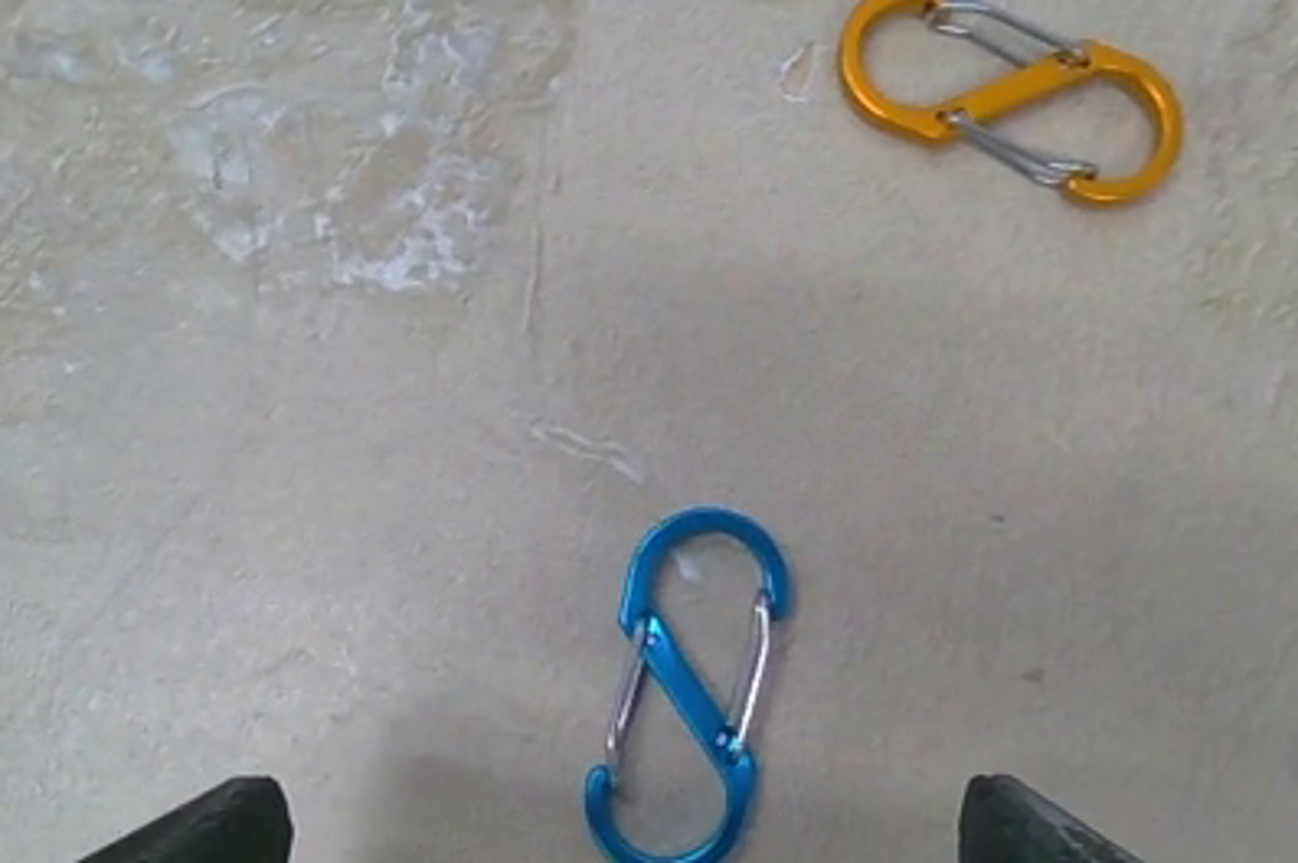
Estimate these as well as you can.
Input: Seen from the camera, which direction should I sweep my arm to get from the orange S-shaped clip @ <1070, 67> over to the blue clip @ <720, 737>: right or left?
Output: left
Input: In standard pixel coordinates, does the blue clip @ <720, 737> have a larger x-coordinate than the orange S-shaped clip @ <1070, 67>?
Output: no
